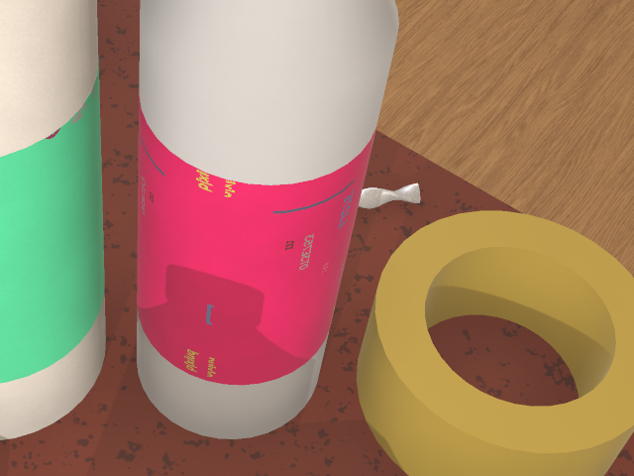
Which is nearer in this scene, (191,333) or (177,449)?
(191,333)

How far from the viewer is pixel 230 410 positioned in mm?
439

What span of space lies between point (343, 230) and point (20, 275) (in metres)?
0.106

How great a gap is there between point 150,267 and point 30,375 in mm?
63

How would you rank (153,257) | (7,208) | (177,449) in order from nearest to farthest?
1. (7,208)
2. (153,257)
3. (177,449)

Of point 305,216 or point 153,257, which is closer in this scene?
point 305,216

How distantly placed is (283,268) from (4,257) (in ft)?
0.290

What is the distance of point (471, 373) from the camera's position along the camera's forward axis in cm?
49.0

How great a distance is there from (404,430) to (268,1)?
0.653ft

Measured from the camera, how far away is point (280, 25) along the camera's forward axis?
12.00 inches

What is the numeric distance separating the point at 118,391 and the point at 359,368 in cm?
9.8

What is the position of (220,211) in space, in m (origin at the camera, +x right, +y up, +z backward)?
(-0.030, 0.008, -0.352)

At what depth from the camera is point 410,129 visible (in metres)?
1.676

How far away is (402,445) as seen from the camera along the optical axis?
1.466ft

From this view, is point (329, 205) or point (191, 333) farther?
point (191, 333)

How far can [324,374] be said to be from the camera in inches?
18.92

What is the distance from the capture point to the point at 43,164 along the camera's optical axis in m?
0.342

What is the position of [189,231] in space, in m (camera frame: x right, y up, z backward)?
(-0.040, 0.002, -0.365)

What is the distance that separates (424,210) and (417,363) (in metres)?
0.130

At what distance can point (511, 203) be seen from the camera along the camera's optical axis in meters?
1.607

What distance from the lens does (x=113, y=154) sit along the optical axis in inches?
21.44

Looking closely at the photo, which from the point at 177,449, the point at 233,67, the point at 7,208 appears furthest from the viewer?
the point at 177,449

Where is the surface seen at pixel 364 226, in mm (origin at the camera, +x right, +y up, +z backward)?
(22, 5, -535)
